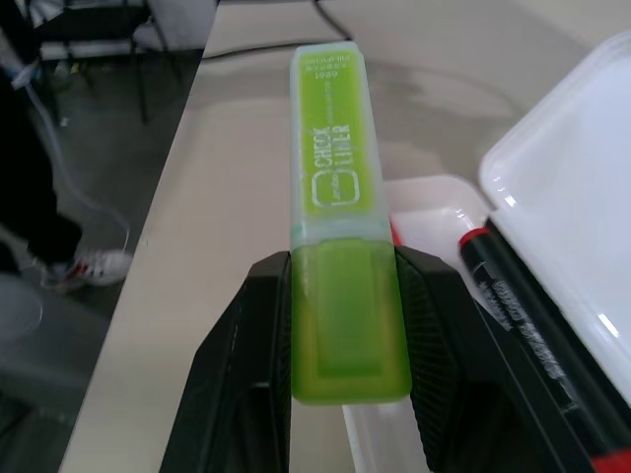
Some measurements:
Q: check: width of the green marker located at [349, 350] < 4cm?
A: yes
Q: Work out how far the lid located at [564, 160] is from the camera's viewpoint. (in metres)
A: 0.18m
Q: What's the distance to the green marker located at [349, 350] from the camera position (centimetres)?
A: 8cm
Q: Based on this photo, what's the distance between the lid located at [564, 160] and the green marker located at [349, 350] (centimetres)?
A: 16cm
